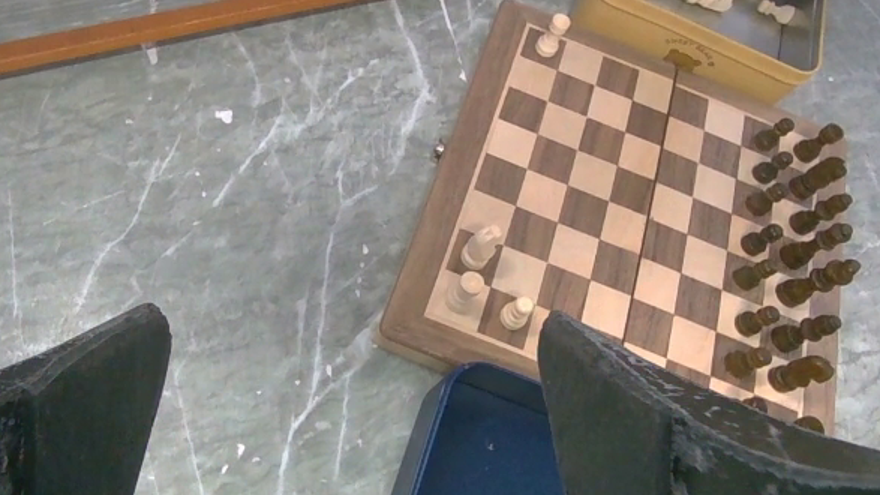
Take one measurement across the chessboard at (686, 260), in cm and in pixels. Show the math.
Physical size ≈ 28.7 cm
Edges: (438, 171), (836, 314)
Apparent size = √((836 − 438)² + (314 − 171)²) = 423 px
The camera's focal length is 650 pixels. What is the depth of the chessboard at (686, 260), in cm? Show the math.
Depth = focal length × physical size / apparent size = 650 × 28.7 / 423 = 44.1 cm
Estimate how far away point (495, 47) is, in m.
0.48
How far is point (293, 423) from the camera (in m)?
0.37
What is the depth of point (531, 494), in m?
0.38
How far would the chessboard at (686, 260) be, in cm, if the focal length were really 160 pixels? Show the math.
Depth = focal length × physical size / apparent size = 160 × 28.7 / 423 = 10.9 cm
